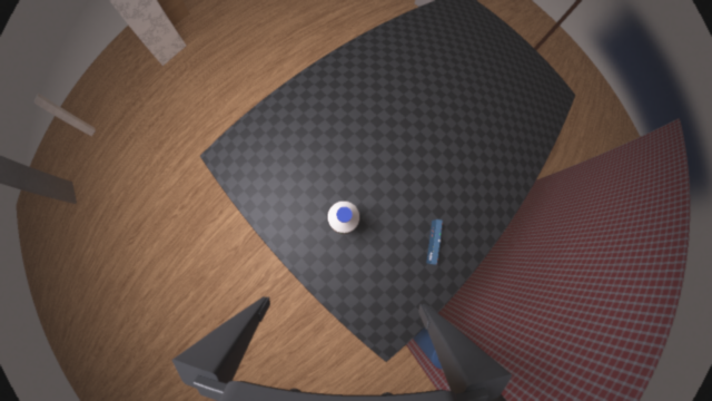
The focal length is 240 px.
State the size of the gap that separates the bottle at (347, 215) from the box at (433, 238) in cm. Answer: Approx. 19 cm.
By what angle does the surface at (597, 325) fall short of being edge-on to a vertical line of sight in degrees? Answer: Approx. 0 degrees.
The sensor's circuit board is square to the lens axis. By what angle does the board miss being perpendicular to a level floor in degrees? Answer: Approx. 79 degrees.
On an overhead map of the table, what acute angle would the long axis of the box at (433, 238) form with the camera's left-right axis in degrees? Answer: Approx. 81 degrees.
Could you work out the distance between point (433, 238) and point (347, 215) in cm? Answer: Approx. 25 cm.
